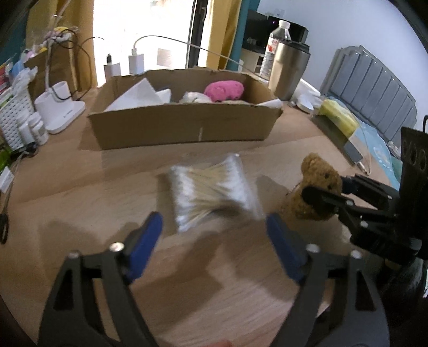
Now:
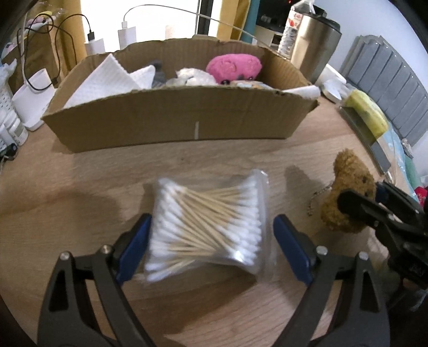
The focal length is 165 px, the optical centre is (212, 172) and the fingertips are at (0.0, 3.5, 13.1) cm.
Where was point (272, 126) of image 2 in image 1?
[252, 130]
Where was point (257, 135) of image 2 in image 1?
[242, 137]
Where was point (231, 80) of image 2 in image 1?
[222, 100]
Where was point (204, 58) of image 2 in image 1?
[202, 84]
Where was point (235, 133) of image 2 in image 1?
[227, 136]
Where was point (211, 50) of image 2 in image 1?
[206, 78]
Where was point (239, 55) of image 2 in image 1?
[227, 81]
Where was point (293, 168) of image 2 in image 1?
[271, 161]
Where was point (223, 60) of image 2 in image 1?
[215, 86]
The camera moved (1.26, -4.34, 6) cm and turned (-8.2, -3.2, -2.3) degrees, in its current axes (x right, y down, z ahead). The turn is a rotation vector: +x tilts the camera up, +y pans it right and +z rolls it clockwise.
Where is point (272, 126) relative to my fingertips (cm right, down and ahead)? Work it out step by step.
In image 1: (252, 130)
Lens distortion: small
With the camera's turn undone = (252, 130) rotated by (8.2, 3.2, 2.3) degrees = (266, 105)
Disparity in y = 105 − 126 = -21 px
Pixels from centre = 105 − 172 = -67 px
Depth = (focal length × move down − pixels from centre × move ahead) ÷ disparity = (165 × (-4.34) − (-67) × 6) ÷ (-21) = (-716.1 − (-402)) ÷ (-21) = -314.1 ÷ (-21) = 15.0 cm
Right of the camera ≈ 5.9 cm
Down from the camera ≈ -4.6 cm
From the fingertips = (right, down, depth) − fingertips = (5.9, -4.6, 15.0) − (0.0, 3.5, 13.1) = (5.9, -8.1, 1.9) cm
Is that point where the fingertips would close? no
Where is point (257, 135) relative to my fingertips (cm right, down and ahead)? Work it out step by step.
In image 1: (242, 137)
Lens distortion: small
With the camera's turn undone = (242, 137) rotated by (8.2, 3.2, 2.3) degrees = (255, 112)
Disparity in y = 112 − 135 = -23 px
Pixels from centre = 112 − 172 = -60 px
Depth = (focal length × move down − pixels from centre × move ahead) ÷ disparity = (165 × (-4.34) − (-60) × 6) ÷ (-23) = (-716.1 − (-360)) ÷ (-23) = -356.1 ÷ (-23) = 15.5 cm
Right of the camera ≈ 4.4 cm
Down from the camera ≈ -3.7 cm
From the fingertips = (right, down, depth) − fingertips = (4.4, -3.7, 15.5) − (0.0, 3.5, 13.1) = (4.4, -7.2, 2.4) cm
Is that point where the fingertips would close? no
